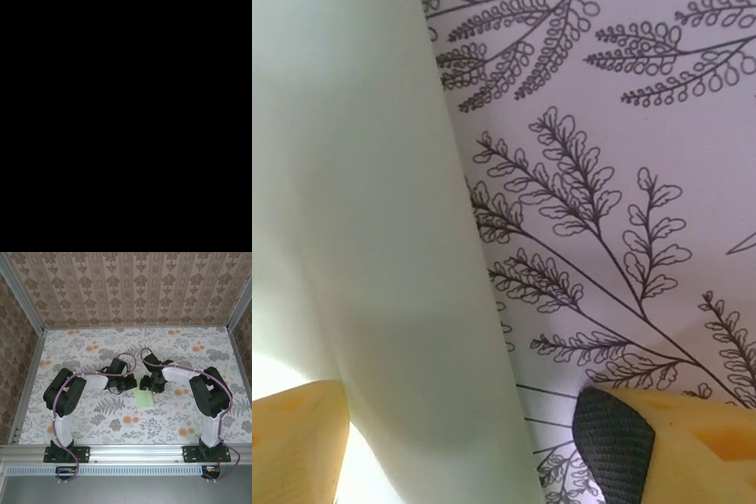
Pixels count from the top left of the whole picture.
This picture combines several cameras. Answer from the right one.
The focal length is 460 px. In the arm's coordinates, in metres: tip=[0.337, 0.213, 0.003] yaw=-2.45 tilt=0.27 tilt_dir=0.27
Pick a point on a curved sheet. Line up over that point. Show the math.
Curved sheet: at (295, 179)
Going straight down, the gripper lands at: (477, 397)
Offset right in the picture: about -0.035 m
Offset up in the picture: about 0.044 m
Picture right, in the arm's axes = (cos(yaw), sin(yaw)) = (cos(-2.45), sin(-2.45)) = (-0.770, -0.638)
Picture up, in the arm's axes = (-sin(yaw), cos(yaw)) = (0.638, -0.770)
Move = offset right * picture right + offset up * picture up = -0.035 * (-0.770, -0.638) + 0.044 * (0.638, -0.770) = (0.055, -0.012) m
Target = tip + move = (0.337, 0.213) + (0.055, -0.012) = (0.392, 0.201) m
Length of the move = sqrt(0.055^2 + (-0.012)^2) = 0.056 m
Lined up to begin with (within 0.02 m)? 0.056 >= 0.02, so no
